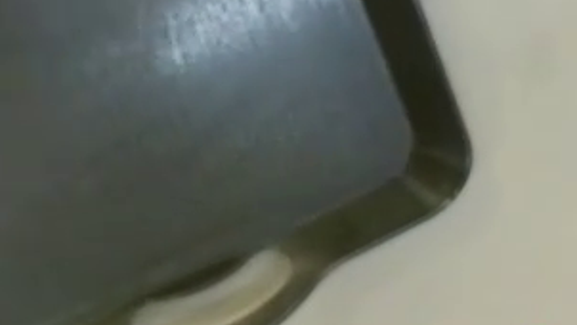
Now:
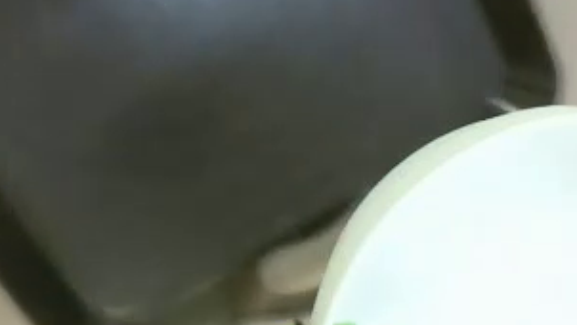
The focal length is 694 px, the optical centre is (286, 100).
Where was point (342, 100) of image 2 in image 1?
[231, 157]
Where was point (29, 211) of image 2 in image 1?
out of view
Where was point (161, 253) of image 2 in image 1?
[38, 287]
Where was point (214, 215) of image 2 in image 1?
[93, 256]
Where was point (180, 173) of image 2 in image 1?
[61, 209]
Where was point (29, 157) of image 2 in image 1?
out of view
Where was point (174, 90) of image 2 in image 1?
[62, 126]
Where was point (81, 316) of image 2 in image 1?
out of view
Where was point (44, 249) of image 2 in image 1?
out of view
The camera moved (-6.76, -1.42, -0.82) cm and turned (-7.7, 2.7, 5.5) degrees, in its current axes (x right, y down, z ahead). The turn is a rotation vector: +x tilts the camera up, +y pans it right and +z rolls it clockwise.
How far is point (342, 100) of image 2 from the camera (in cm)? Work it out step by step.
Match in image 1: (231, 157)
Lens distortion: small
Without the rotation = (231, 157) rotated by (7.7, -2.7, -5.5) degrees = (199, 70)
Disparity in x = 199 - 342 = -143 px
Pixels from centre = 199 - 286 = -87 px
Depth = (focal length * move right - pixels from centre * move ahead) / disparity = (694 * (-6.76) - (-87) * (-0.82)) / (-143) = (-4691.44 - 71.34) / (-143) = -4762.78 / (-143) = 33.3 cm
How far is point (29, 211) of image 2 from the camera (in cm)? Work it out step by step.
Match in image 1: out of view, so can't triangulate
Depth ~ 30.6 cm
